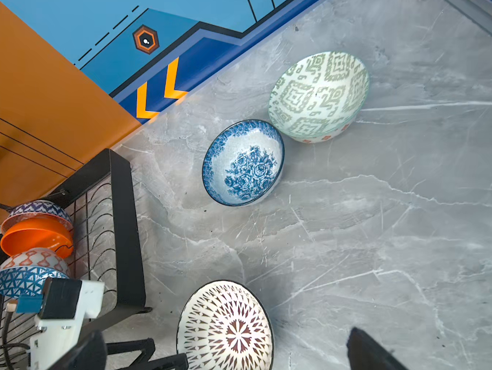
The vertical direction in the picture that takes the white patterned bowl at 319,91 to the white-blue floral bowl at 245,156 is down.
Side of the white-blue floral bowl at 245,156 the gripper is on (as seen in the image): left
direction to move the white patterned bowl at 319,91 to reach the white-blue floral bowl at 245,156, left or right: left
